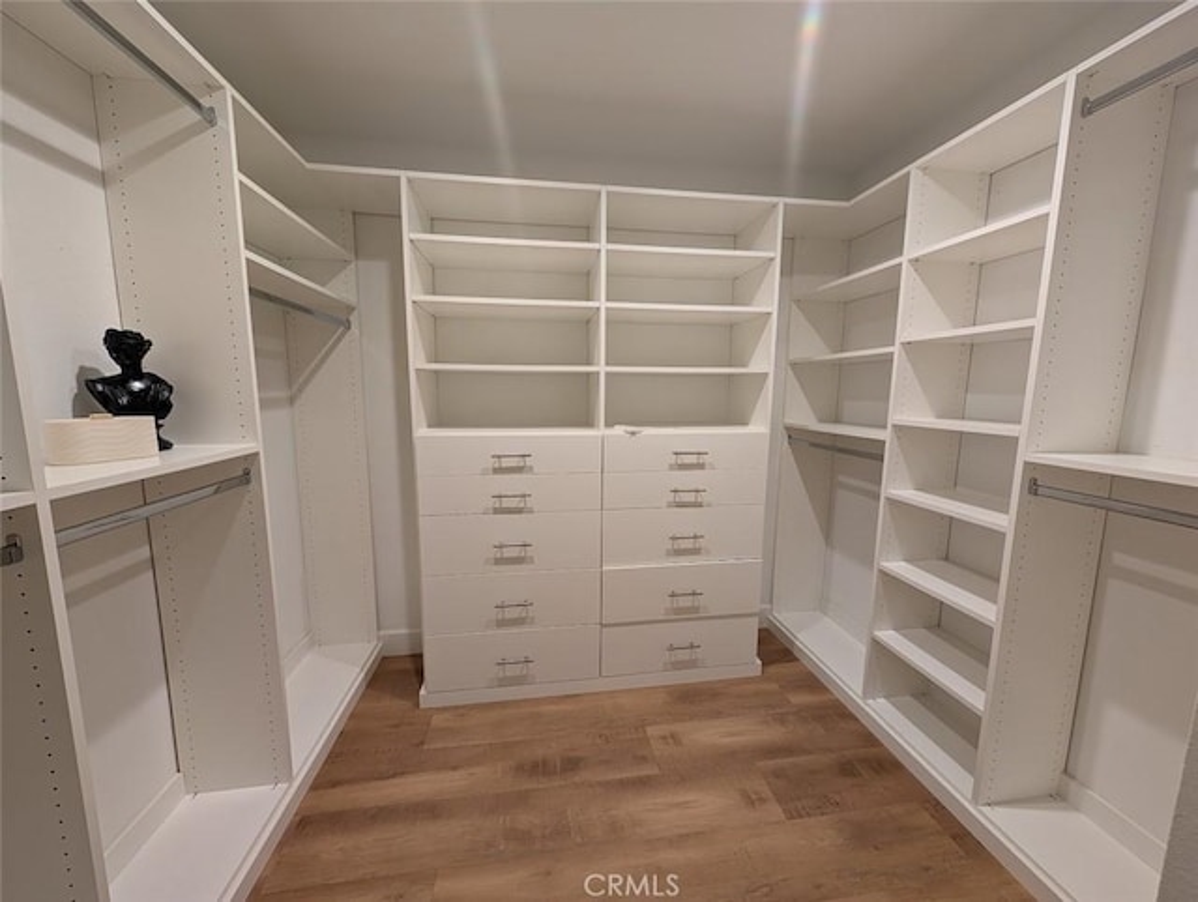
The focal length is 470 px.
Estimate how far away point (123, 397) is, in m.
1.123
